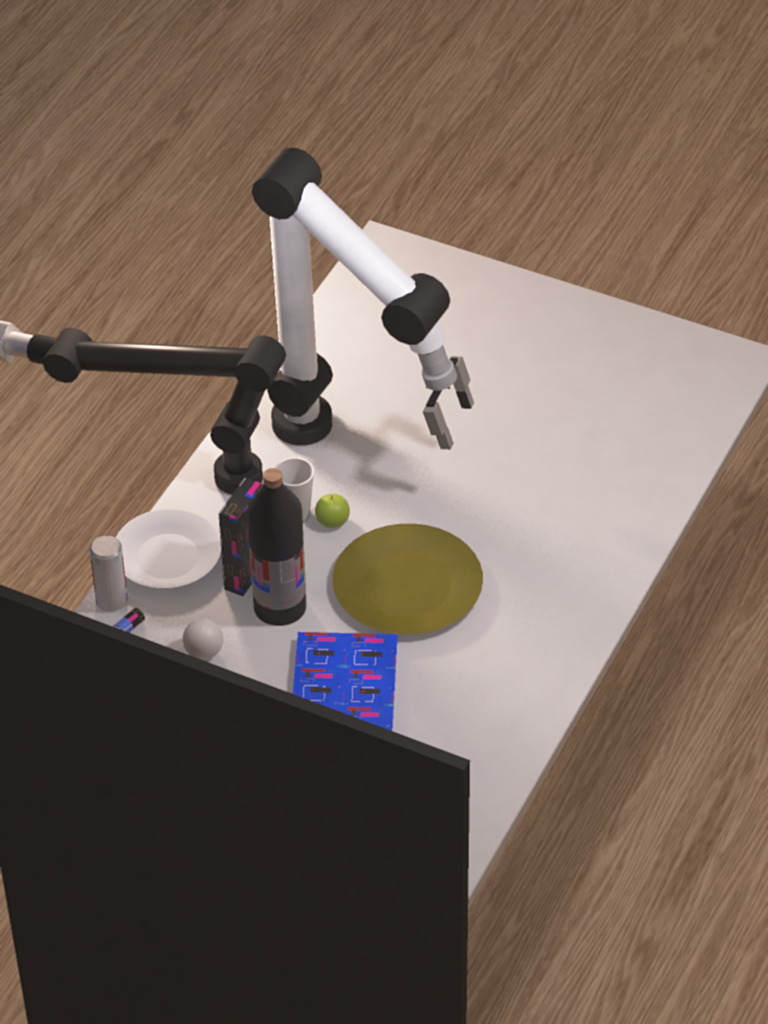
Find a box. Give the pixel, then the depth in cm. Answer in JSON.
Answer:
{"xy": [237, 538], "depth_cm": 482.6}

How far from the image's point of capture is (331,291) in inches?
214.43

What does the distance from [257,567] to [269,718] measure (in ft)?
1.665

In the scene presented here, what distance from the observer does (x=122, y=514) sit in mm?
6302

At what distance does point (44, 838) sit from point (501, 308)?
1.308 metres

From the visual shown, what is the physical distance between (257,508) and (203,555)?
297mm

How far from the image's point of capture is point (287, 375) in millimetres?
5084

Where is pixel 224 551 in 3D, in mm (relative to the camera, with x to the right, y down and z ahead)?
(-261, 65, 4866)

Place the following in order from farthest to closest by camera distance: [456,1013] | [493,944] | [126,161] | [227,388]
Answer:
[126,161] → [227,388] → [493,944] → [456,1013]

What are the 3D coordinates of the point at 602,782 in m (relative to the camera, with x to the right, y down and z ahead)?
(0.426, 0.527, 5.786)

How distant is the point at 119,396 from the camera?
6552 millimetres

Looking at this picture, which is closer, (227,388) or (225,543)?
(225,543)

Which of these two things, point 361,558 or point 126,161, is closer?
point 361,558

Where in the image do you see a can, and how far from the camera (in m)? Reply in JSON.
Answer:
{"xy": [108, 573], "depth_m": 4.836}

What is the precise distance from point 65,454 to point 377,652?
1.788 m

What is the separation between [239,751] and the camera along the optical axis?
443.1 cm

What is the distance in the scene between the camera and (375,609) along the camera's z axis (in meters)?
4.895

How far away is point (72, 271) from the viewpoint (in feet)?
22.442

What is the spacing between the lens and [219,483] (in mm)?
5083
